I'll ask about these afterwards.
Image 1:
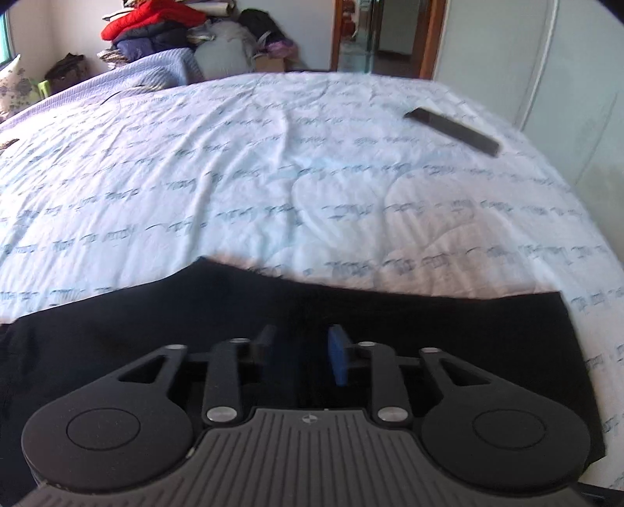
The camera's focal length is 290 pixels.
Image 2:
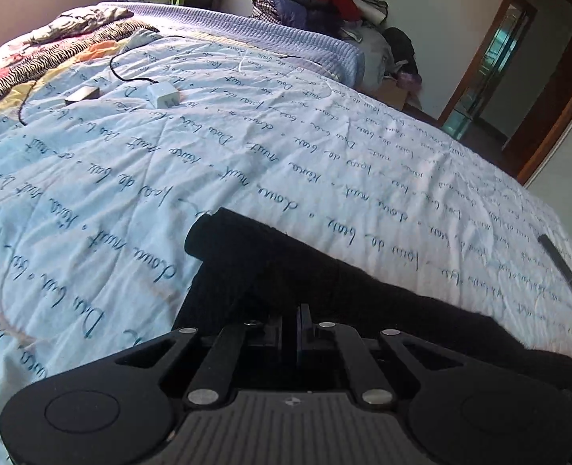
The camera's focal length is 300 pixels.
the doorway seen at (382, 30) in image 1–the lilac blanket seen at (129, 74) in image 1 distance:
352.7 centimetres.
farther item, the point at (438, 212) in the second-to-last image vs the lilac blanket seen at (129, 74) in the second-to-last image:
The lilac blanket seen at (129, 74) in the second-to-last image.
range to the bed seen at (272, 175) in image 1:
28.9 centimetres.
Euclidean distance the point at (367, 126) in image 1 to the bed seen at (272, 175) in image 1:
17.6 centimetres.
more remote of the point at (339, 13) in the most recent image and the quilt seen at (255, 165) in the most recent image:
The point at (339, 13) in the most recent image.
